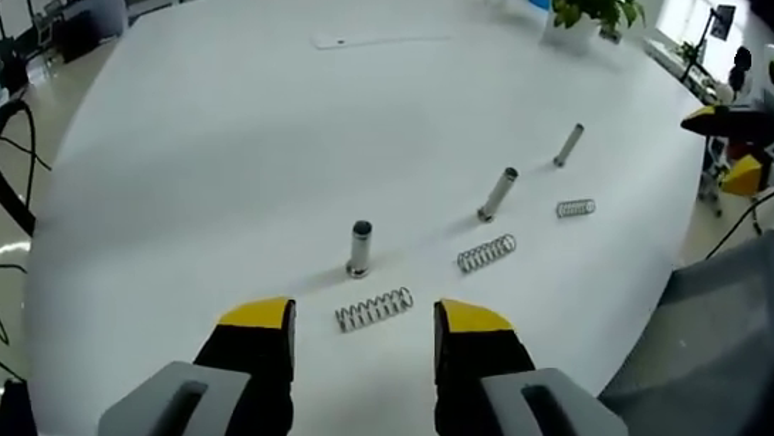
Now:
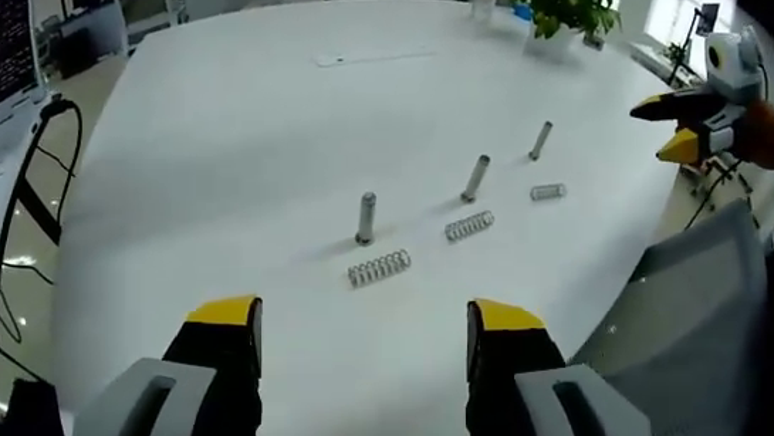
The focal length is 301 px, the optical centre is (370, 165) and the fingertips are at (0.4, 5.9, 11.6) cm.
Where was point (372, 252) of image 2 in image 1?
[367, 287]
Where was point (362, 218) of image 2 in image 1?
[355, 247]
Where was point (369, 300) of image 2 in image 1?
[362, 347]
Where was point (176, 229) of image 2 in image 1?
[148, 242]
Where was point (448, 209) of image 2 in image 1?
[461, 230]
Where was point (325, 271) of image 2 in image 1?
[312, 306]
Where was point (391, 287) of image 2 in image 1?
[388, 331]
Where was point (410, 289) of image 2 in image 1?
[412, 336]
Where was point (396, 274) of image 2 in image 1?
[396, 316]
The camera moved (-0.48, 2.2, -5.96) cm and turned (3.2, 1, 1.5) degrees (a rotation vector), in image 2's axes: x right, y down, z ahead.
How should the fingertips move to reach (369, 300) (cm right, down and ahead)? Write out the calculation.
Match in image 1: (362, 347)
Lens distortion: too large to triangulate
Estimated depth ≈ 22.8 cm
Right of the camera ≈ 0.0 cm
Down from the camera ≈ 11.0 cm
From the fingertips = (right, down, depth) - fingertips = (0.0, 11.0, 22.8) - (0.4, 5.9, 11.6) = (-0.4, 5.1, 11.2) cm
Is that point where the fingertips would close? no
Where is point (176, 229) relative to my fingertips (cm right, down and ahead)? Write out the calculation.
Match in image 1: (148, 242)
Lens distortion: too large to triangulate
Estimated depth ≈ 25.6 cm
Right of the camera ≈ -19.7 cm
Down from the camera ≈ 6.5 cm
From the fingertips = (right, down, depth) - fingertips = (-19.7, 6.5, 25.6) - (0.4, 5.9, 11.6) = (-20.1, 0.6, 14.0) cm
Is that point where the fingertips would close? no
